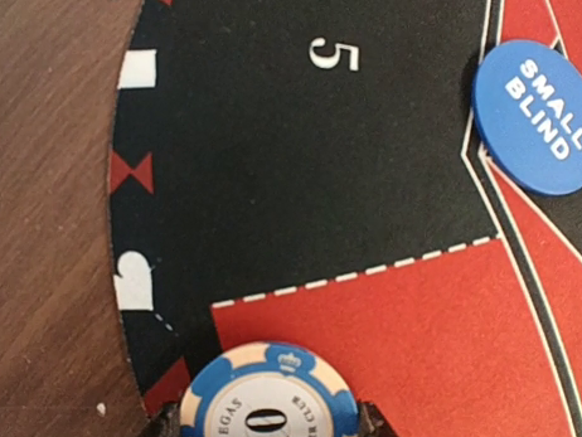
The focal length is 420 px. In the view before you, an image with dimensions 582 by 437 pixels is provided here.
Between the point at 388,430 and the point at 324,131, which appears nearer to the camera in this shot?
the point at 388,430

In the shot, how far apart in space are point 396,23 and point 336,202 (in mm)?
57

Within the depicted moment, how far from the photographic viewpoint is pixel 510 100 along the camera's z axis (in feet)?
0.354

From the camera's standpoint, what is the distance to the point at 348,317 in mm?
102

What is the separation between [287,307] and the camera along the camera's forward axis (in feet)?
0.332

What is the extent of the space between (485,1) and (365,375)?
0.391ft

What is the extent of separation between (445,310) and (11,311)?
0.385 feet

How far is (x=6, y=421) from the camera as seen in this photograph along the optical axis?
0.309ft

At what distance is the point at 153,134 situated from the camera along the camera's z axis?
105 mm

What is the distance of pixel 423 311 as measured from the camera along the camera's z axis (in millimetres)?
103

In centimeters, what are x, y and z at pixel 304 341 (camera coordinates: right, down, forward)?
(0.3, 3.0, 10.0)

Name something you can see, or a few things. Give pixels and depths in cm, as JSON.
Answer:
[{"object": "round poker mat", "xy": [329, 166], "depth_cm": 10.6}, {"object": "blue small blind button", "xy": [537, 117], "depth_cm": 10.8}, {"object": "blue-and-white chip", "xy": [270, 418], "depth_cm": 8.5}]

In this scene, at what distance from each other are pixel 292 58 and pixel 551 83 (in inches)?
3.14

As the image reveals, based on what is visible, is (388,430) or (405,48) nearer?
(388,430)

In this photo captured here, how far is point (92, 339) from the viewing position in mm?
99

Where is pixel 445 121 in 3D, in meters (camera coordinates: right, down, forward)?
(0.043, -0.026, 0.110)

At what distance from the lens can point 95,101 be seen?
0.108 m
